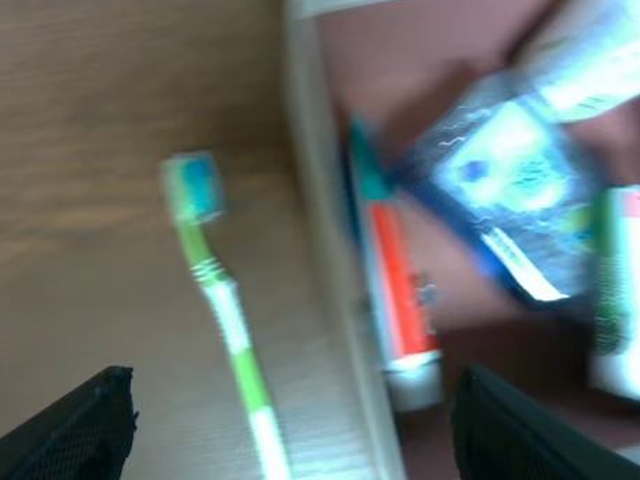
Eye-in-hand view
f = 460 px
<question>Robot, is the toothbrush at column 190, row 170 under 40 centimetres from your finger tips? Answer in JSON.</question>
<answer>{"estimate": true}</answer>
